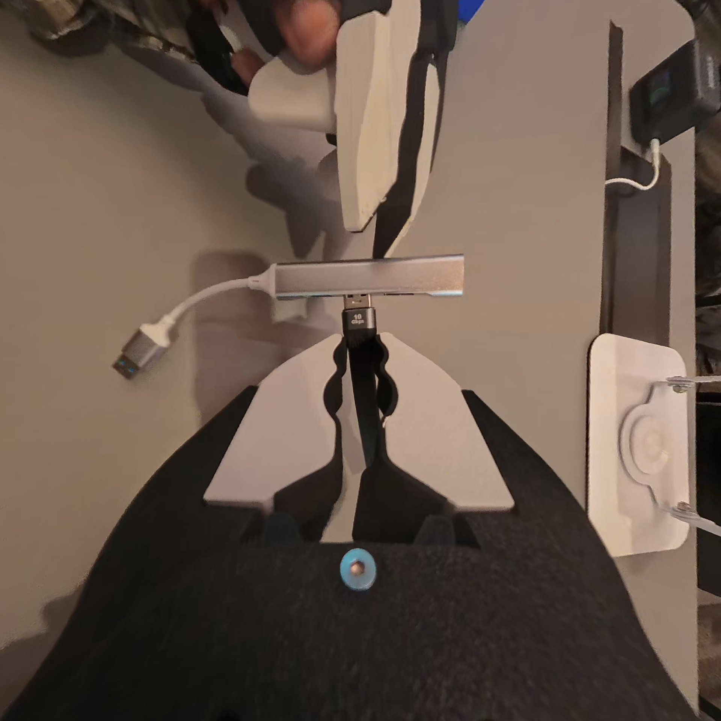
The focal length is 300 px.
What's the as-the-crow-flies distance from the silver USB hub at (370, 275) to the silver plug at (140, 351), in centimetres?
around 13.1 cm

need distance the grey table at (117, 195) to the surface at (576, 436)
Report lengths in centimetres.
around 42.4 cm

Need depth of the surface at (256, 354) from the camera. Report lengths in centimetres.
around 20.7 cm

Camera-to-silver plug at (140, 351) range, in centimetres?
around 16.3 cm

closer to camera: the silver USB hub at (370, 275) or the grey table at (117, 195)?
the silver USB hub

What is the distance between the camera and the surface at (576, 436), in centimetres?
around 30.4 cm

